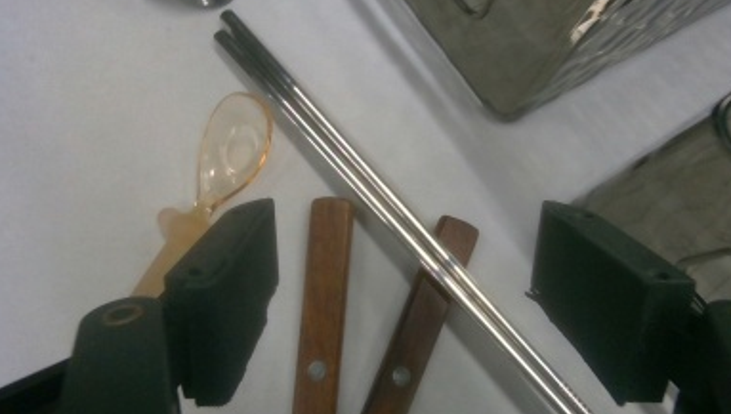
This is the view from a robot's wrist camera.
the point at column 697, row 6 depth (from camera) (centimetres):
18.6
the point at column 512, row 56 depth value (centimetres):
15.4
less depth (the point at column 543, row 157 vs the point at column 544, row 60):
point at column 544, row 60
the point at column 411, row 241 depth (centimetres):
16.3
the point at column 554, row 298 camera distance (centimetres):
9.0
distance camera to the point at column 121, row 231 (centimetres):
15.5
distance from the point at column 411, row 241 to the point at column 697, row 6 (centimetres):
17.2
